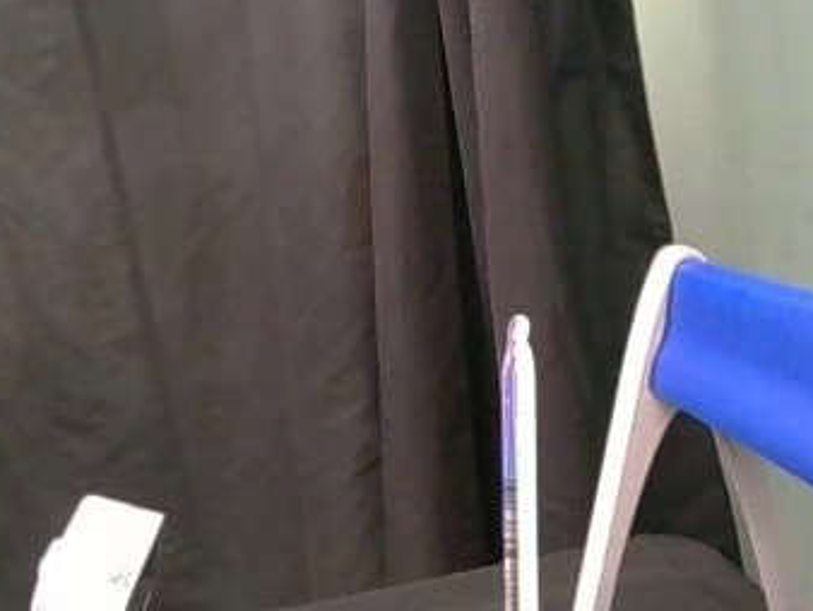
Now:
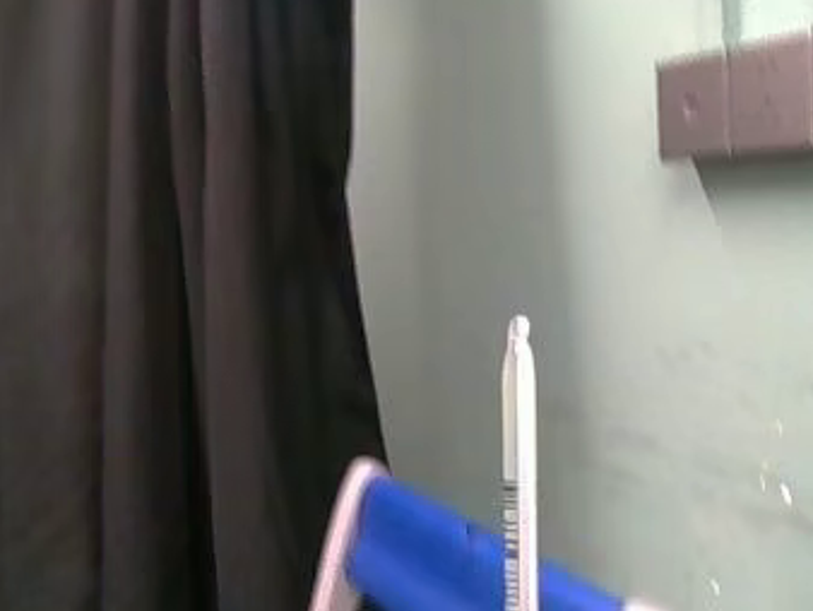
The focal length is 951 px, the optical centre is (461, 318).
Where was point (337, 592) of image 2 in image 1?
[641, 411]
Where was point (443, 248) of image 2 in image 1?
[745, 46]
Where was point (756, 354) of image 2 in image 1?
out of view
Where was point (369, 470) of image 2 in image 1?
[678, 254]
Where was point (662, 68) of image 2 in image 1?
out of view
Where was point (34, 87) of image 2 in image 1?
out of view
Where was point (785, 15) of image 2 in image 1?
out of view
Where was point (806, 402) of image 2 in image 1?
out of view
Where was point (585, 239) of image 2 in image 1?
out of view
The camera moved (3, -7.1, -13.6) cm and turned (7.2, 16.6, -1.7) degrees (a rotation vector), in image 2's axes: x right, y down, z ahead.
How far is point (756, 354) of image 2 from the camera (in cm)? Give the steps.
Match in image 1: out of view, so can't triangulate
Depth by eye ≈ 82.7 cm
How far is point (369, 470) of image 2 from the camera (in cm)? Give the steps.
Match in image 1: (678, 254)
Lens distortion: small
With the camera's turn undone = (678, 254) rotated by (-7.2, -16.6, 1.7) degrees = (398, 377)
Parallax in y = 377 − 470 = -93 px
Pixels from centre = 377 − 318 = 59 px
Depth = (focal length × move down − pixels from centre × move ahead) ÷ parallax = (951 × (-7.1) − 59 × (-13.6)) ÷ (-93) = (-6752.1 − (-802.4)) ÷ (-93) = -5949.7 ÷ (-93) = 64.0 cm
